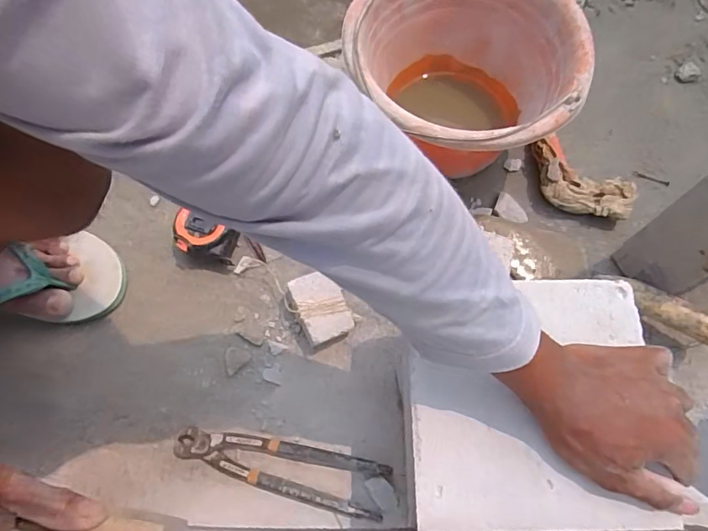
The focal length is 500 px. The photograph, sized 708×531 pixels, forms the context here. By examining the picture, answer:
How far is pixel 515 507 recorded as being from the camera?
0.372 meters

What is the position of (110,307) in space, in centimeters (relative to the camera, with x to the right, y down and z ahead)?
(-27.7, 4.8, 58.0)

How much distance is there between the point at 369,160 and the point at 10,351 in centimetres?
52.9

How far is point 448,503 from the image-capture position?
1.224 ft

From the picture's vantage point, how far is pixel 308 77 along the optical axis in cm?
21.4

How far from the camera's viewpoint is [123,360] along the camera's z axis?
56.6 cm

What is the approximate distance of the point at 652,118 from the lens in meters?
0.669

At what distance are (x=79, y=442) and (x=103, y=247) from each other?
218 mm

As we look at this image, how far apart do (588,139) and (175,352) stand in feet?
1.937

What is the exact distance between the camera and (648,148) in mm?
648

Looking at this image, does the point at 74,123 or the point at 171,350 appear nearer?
the point at 74,123

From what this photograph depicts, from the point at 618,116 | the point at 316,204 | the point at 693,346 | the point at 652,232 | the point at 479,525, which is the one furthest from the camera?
the point at 618,116

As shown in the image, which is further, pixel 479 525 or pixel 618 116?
pixel 618 116

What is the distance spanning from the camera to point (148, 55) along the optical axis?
0.547 feet

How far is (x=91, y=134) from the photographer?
0.569 ft

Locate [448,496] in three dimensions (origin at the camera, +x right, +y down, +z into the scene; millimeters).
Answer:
(72, 174, 375)

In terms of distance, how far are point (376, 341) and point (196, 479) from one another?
0.236 metres

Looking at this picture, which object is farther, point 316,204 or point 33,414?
point 33,414

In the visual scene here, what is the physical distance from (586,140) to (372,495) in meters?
0.524

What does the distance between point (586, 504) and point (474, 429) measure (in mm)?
97

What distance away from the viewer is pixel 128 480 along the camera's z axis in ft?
1.720

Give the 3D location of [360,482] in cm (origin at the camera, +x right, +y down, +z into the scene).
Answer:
(0.7, 22.0, 50.8)

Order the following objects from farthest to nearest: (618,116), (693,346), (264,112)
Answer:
(618,116), (693,346), (264,112)
